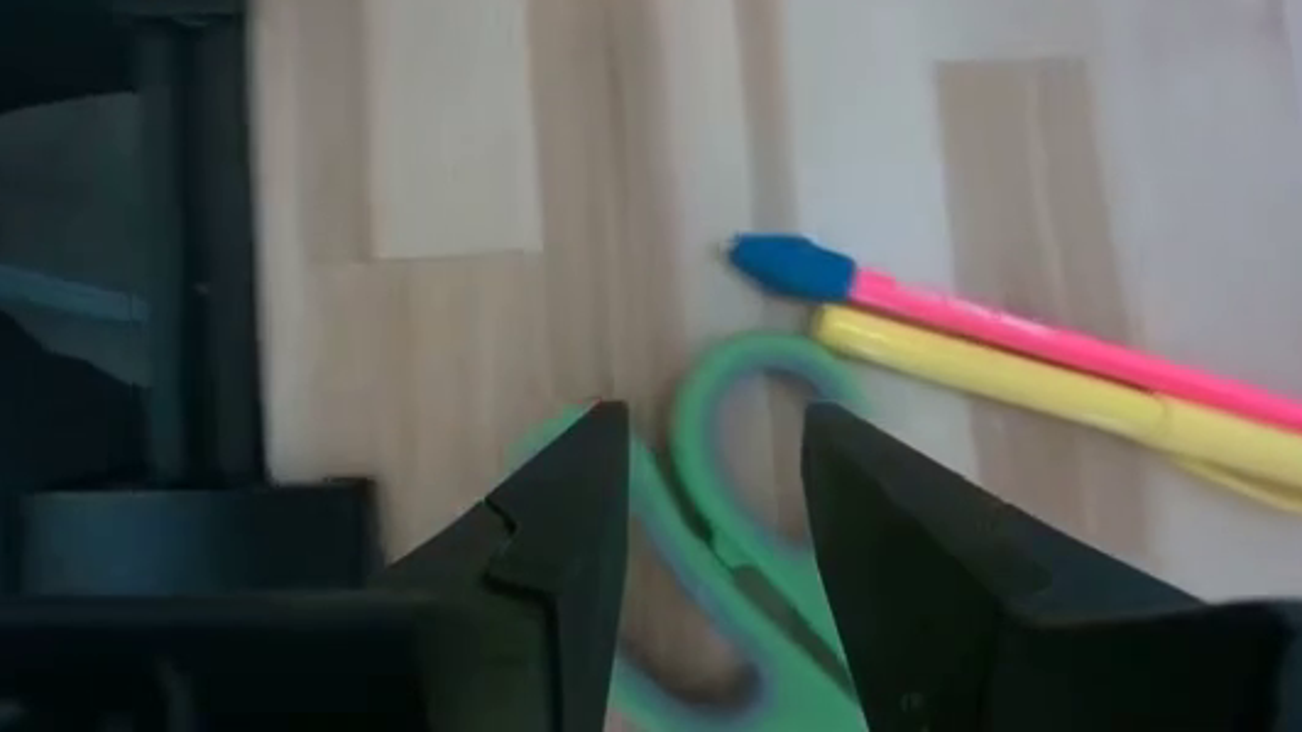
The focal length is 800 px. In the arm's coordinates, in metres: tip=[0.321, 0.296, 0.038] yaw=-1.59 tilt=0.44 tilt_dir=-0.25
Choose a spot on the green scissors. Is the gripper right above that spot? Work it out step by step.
Green scissors: at (701, 493)
Spot straight below the gripper: (668, 405)
Offset right in the picture ~ 0.006 m
Offset up in the picture ~ -0.017 m
Picture right, in the arm's axes = (cos(yaw), sin(yaw)) = (cos(-1.59), sin(-1.59)) = (-0.019, -1.000)
Picture up, in the arm's axes = (-sin(yaw), cos(yaw)) = (1.000, -0.019)
Move = offset right * picture right + offset up * picture up = 0.006 * (-0.019, -1.000) + (-0.017) * (1.000, -0.019) = (-0.017, -0.006) m
Target = tip + move = (0.321, 0.296) + (-0.017, -0.006) = (0.304, 0.290) m
Length of the move = sqrt((-0.017)**2 + (-0.006)**2) = 0.018 m
Lined up (within 0.02 m)? 0.018 < 0.02, so yes
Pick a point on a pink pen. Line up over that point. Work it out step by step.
Pink pen: at (1085, 361)
Spot straight below the gripper: (668, 405)
Offset right in the picture ~ 0.090 m
Offset up in the picture ~ 0.010 m
Picture right, in the arm's axes = (cos(yaw), sin(yaw)) = (cos(-1.59), sin(-1.59)) = (-0.019, -1.000)
Picture up, in the arm's axes = (-sin(yaw), cos(yaw)) = (1.000, -0.019)
Move = offset right * picture right + offset up * picture up = 0.090 * (-0.019, -1.000) + 0.010 * (1.000, -0.019) = (0.008, -0.090) m
Target = tip + move = (0.321, 0.296) + (0.008, -0.090) = (0.329, 0.206) m
Length of the move = sqrt(0.008**2 + (-0.090)**2) = 0.090 m
Lined up to begin with (within 0.02 m)? 0.090 >= 0.02, so no
